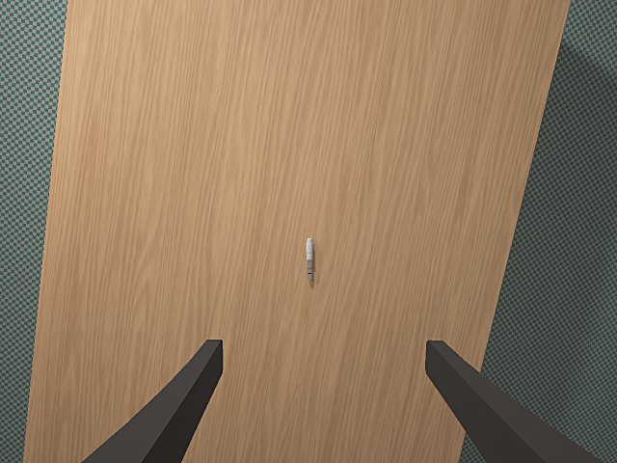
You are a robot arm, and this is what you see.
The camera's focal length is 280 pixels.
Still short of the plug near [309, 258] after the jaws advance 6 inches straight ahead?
Yes.

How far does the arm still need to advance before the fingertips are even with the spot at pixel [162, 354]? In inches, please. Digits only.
11.0

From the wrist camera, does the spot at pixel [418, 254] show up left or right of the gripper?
right

